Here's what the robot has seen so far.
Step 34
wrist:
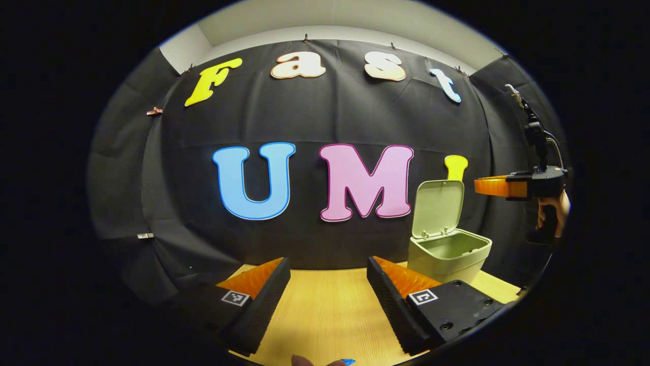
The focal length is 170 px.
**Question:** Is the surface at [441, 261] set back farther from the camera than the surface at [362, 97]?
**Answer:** No.

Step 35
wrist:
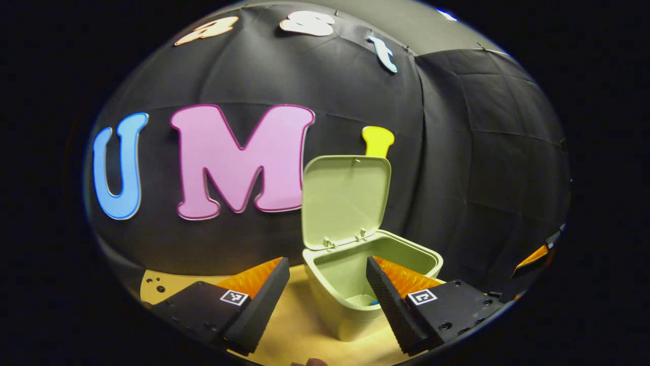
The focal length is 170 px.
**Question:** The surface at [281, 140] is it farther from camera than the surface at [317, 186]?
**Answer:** Yes.

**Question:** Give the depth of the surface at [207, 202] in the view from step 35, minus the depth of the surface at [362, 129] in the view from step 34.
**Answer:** -237 millimetres.

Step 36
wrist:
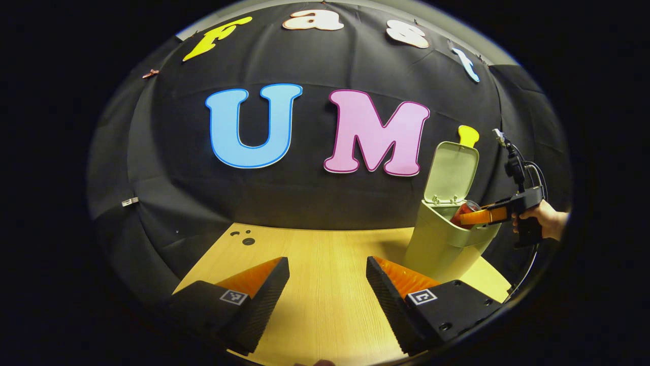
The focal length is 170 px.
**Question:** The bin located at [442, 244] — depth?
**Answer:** About 265 millimetres.

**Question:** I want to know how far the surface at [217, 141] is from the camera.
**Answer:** About 429 millimetres.

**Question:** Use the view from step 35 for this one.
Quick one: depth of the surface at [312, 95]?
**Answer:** About 368 millimetres.

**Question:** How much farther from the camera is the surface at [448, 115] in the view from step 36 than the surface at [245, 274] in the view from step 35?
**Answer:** 337 millimetres.

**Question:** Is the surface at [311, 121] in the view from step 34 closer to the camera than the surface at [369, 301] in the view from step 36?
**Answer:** No.

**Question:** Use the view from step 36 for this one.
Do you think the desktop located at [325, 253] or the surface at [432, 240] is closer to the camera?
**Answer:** The surface at [432, 240].

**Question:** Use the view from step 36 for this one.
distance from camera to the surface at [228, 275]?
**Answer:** About 365 millimetres.

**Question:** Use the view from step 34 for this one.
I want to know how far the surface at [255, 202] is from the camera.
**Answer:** About 544 millimetres.

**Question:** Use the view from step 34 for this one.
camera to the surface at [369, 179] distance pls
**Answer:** About 551 millimetres.

